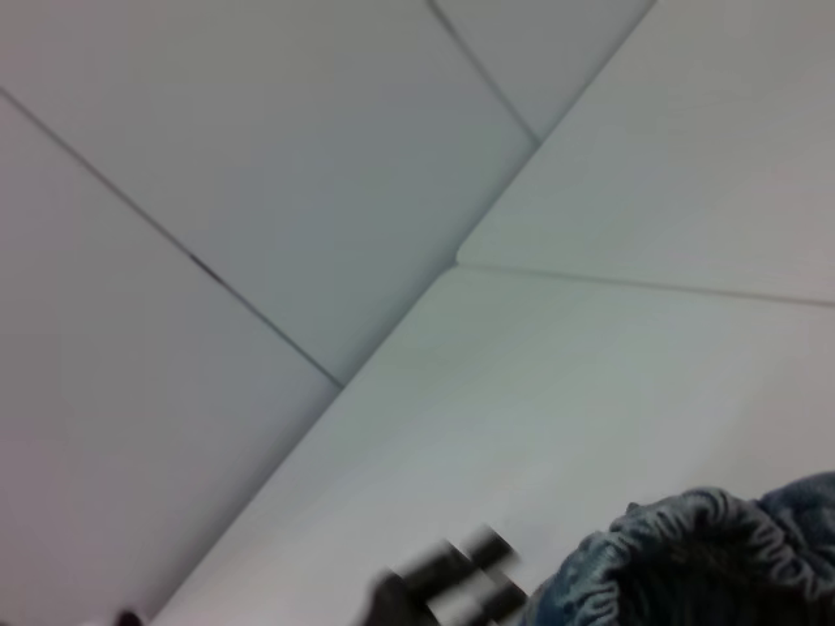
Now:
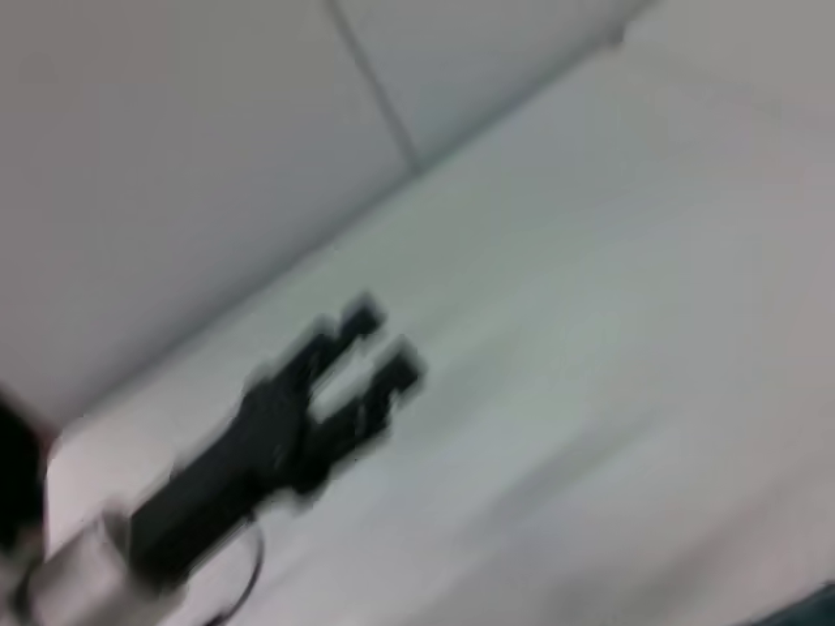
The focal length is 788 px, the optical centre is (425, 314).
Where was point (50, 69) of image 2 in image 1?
[56, 399]
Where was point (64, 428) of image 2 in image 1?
out of view
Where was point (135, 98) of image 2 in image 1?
[120, 401]
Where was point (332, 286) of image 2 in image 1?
[297, 494]
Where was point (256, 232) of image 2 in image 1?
[232, 473]
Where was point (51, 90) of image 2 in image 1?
[59, 413]
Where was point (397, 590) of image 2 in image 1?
out of view
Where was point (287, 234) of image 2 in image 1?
[257, 467]
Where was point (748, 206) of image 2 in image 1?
[550, 343]
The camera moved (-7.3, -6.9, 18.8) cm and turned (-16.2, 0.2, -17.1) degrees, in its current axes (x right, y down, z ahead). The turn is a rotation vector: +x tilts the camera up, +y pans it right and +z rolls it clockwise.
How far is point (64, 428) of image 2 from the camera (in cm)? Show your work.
Match in image 1: out of view, so can't triangulate
Estimated depth ≈ 69.6 cm
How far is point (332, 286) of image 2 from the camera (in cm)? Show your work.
Match in image 1: (297, 494)
Lens distortion: small
Corrected for the turn = (297, 494) rotated by (16.2, -0.2, 17.1) degrees = (283, 226)
Disparity in y = 226 - 286 = -60 px
Pixels from centre = 226 - 314 = -88 px
Depth = (focal length × move down - pixels from centre × move ahead) / disparity = (788 × (-6.9) - (-88) × 18.8) / (-60) = (-5437.2 - (-1654.4)) / (-60) = -3782.8 / (-60) = 63.0 cm
